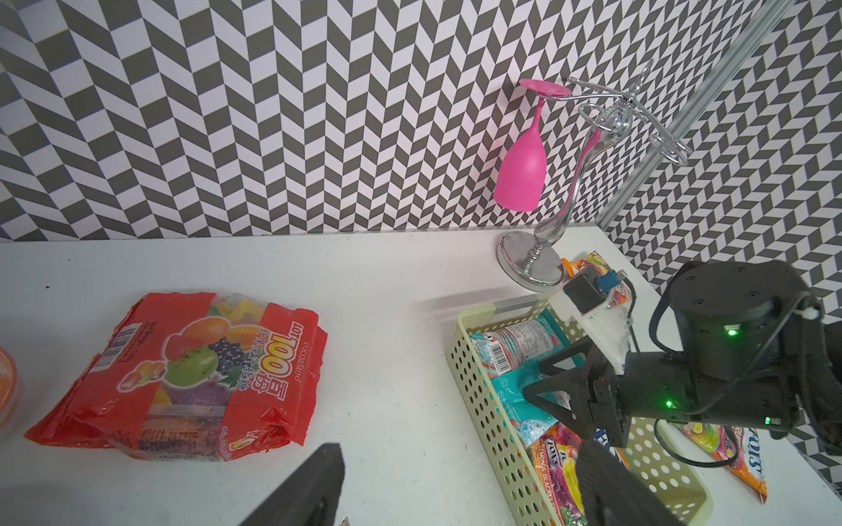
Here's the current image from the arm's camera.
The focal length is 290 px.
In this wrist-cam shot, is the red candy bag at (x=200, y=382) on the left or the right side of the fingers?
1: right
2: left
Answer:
2
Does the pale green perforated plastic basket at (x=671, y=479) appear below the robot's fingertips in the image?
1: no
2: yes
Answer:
2
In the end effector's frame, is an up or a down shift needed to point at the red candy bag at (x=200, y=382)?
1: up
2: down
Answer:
2
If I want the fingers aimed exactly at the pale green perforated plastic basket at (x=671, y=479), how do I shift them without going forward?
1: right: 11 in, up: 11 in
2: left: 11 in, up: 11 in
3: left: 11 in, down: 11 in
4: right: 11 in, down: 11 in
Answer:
4
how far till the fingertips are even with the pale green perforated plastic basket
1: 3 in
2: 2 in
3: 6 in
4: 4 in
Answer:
3
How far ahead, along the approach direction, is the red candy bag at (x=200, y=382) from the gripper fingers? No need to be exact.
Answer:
5 in
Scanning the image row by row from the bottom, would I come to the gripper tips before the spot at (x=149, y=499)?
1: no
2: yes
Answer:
1
